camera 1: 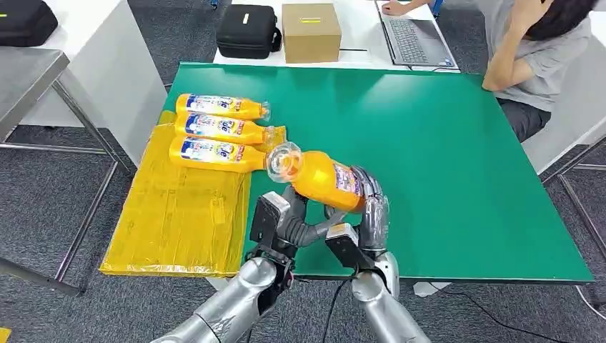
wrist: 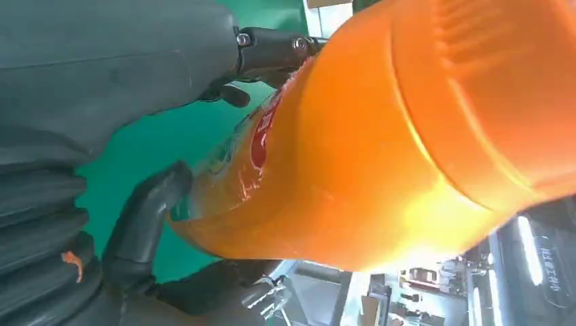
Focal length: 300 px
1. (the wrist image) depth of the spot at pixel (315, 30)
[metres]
0.930 metres
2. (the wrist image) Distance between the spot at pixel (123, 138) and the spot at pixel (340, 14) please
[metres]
1.096 metres
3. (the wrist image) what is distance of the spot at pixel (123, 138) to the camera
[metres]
0.340 metres
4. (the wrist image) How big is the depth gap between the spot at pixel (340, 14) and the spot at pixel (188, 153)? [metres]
0.744 metres
